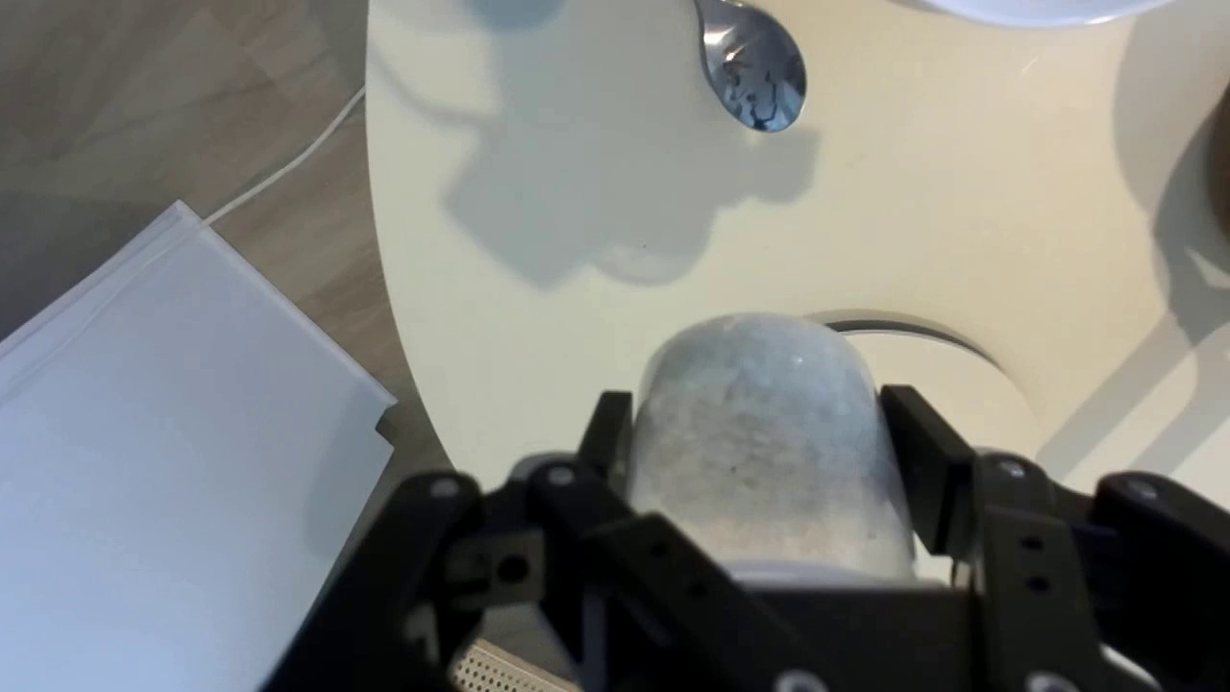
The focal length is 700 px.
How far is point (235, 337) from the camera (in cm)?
131.0
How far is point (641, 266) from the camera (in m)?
0.399
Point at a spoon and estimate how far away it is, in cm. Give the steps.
Pixel: (750, 51)
Edge pixels: (705, 70), (800, 56)
Size in the image = sqrt((800 - 705)**2 + (70 - 56)**2) = 96 px
Actual size ~ 4.1 cm
Depth = focal length * actual size / size in the image = 700 * 4.1 / 96 = 29.9 cm
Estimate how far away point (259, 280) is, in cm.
139.5
